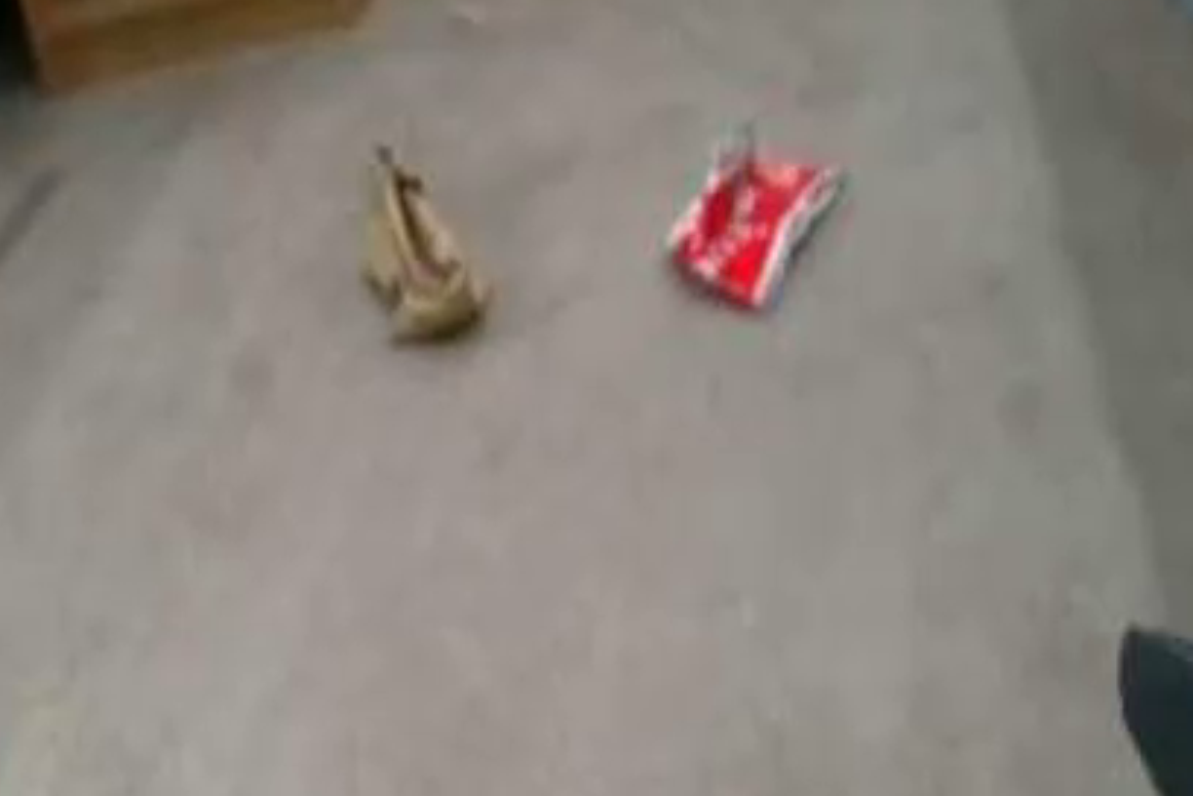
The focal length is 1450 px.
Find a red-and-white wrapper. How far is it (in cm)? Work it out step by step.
Position in the image: (735, 241)
Opposite edges: (703, 189), (799, 245)
Span in pixels = sqrt((799 - 703)^2 + (245 - 189)^2) = 111 px
Physical span: about 7.6 cm
Depth = focal length * physical span / span in pixels = 1450 * 7.6 / 111 = 99.3 cm
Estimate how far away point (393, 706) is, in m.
0.806
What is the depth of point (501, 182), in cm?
124.7
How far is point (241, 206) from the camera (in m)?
1.366
